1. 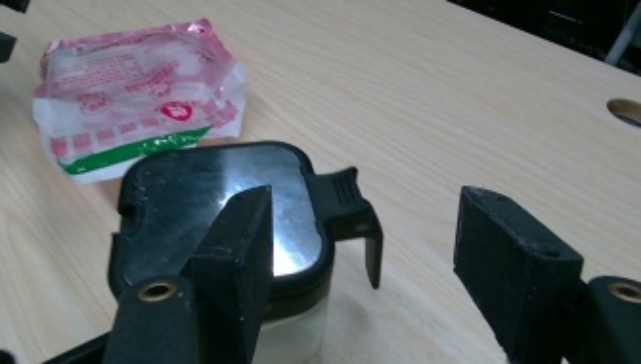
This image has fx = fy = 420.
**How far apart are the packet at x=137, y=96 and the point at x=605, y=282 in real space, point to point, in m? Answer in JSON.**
{"result_m": 0.286}

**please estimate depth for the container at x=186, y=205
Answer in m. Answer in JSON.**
{"result_m": 0.157}

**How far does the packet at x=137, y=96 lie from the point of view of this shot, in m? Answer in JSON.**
{"result_m": 0.284}

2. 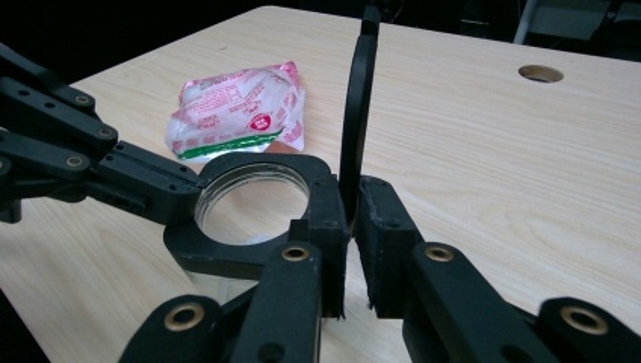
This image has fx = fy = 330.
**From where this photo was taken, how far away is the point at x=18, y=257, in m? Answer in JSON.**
{"result_m": 0.251}

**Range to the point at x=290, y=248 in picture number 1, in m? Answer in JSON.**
{"result_m": 0.145}

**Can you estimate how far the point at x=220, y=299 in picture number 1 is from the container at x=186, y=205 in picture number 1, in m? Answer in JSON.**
{"result_m": 0.094}

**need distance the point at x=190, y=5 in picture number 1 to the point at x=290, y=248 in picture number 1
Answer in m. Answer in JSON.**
{"result_m": 0.432}

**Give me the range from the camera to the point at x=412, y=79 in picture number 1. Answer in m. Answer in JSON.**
{"result_m": 0.398}

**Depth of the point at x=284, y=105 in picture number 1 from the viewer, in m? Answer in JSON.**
{"result_m": 0.353}

